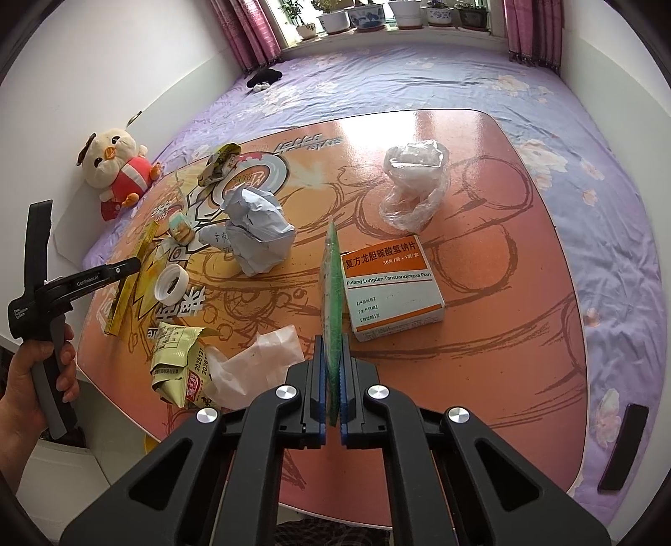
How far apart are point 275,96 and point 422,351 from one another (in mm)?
1389

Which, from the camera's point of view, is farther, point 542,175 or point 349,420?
point 542,175

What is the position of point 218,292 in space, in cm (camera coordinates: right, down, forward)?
(-9.3, 1.3, 19.1)

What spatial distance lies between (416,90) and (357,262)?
0.98 m

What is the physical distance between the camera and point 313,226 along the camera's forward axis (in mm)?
197

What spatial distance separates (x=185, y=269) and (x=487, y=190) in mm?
277

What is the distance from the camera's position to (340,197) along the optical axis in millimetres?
205

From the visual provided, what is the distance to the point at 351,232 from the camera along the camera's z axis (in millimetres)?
183

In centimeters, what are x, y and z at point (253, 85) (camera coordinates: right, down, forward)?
(-49.9, -117.0, 119.4)

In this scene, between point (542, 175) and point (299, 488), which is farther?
point (542, 175)

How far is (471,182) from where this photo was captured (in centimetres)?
17.6

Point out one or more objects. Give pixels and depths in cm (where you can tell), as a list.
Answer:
- white tape roll (170, 284): 21.5 cm
- clear plastic bag (413, 189)
- yellow-green snack wrapper (180, 357): 10.6 cm
- medicine box (394, 290): 13.2 cm
- green printed pouch (331, 290): 11.2 cm

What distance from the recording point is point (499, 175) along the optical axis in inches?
6.78

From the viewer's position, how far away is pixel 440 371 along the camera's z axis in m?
0.12

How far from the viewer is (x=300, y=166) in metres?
0.25

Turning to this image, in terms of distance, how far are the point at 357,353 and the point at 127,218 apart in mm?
1238

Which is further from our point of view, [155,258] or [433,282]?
[155,258]

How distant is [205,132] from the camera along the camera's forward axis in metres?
1.08
